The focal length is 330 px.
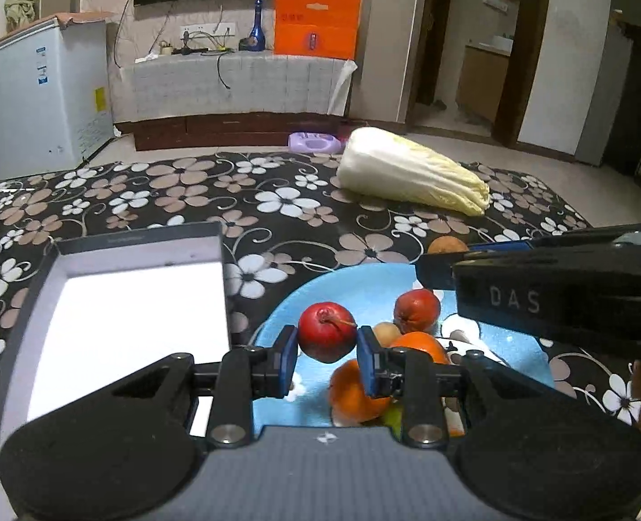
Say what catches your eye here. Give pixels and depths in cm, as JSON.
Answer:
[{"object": "floral tablecloth", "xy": [149, 189], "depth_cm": 40.8}, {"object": "small tan fruit", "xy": [387, 332], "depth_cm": 22.3}, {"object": "open white-lined box", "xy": [135, 315], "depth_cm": 24.3}, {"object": "blue plate", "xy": [283, 310], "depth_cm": 22.4}, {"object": "stem", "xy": [322, 316], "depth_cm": 15.2}, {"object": "napa cabbage", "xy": [411, 171], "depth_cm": 38.0}]

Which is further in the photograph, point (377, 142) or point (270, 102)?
point (270, 102)

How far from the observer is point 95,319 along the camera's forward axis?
0.765ft

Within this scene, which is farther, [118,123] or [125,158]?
[118,123]

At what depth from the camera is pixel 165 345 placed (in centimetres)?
22.6

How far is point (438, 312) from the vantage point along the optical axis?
23.9cm

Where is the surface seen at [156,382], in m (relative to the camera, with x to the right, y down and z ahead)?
(-0.048, 0.036, 0.086)

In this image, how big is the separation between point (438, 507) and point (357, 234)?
32.8cm

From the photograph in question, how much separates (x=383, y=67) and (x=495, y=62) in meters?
1.431

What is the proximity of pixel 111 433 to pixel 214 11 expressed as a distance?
217.2cm

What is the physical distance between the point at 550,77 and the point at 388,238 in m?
2.712

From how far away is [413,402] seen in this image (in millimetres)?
73

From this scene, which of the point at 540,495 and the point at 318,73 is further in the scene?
the point at 318,73

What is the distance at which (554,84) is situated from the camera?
191.7 centimetres

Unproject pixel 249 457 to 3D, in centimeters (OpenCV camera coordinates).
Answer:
(-1.3, 3.6, 5.3)

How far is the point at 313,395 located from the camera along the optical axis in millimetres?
204

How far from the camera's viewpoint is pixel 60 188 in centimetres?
40.4

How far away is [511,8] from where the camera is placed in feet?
7.694
